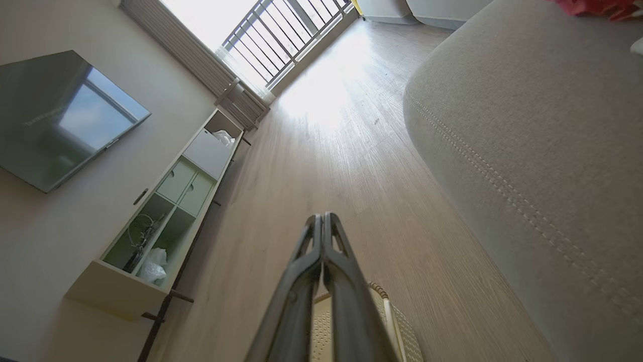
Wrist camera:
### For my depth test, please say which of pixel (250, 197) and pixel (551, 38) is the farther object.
pixel (250, 197)

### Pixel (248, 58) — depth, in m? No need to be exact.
3.4m

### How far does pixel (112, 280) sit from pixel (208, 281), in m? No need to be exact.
0.4m

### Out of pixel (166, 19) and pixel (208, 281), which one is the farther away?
pixel (166, 19)

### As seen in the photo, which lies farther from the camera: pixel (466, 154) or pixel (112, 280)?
pixel (112, 280)

